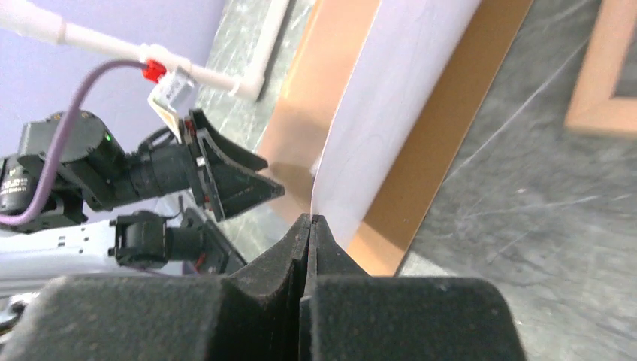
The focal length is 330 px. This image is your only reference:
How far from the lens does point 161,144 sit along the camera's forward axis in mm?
363

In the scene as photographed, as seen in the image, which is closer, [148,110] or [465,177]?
[465,177]

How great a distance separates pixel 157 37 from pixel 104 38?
1.094 ft

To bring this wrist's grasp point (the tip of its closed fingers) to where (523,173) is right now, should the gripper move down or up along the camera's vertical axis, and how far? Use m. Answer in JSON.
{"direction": "up", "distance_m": 0.023}

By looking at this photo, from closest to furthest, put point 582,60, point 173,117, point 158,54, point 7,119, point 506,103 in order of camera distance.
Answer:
point 582,60 → point 506,103 → point 173,117 → point 158,54 → point 7,119

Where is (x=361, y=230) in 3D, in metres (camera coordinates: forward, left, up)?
(0.353, -0.040, -0.055)

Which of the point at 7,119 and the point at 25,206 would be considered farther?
the point at 7,119

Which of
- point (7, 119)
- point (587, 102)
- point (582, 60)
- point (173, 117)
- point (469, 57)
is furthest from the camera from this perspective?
point (7, 119)

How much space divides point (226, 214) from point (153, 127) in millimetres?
512

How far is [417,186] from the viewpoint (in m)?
0.313

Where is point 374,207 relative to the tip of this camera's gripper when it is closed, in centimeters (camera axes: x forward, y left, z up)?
(19.6, -5.9, -1.2)

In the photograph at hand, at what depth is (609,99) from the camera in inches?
8.17

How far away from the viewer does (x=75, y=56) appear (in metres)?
0.623

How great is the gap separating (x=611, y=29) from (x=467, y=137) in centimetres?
11.6

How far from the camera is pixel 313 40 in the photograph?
470 millimetres

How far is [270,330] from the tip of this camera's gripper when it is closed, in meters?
0.096

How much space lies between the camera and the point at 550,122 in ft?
0.805

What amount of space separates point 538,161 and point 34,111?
2.671 ft

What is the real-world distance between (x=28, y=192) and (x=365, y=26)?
0.401 metres

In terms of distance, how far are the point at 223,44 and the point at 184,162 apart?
447 millimetres

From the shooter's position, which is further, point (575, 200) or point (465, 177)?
point (465, 177)

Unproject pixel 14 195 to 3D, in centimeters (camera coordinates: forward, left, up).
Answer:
(30.9, 29.7, -1.6)

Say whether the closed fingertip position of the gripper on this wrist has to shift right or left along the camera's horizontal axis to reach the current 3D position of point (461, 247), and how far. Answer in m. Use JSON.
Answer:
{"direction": "right", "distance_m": 0.123}

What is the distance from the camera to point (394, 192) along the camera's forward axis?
0.330m

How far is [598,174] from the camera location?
22.1cm

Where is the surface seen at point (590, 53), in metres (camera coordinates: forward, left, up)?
(0.218, -0.180, 0.085)

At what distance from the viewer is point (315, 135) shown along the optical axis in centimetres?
43.2
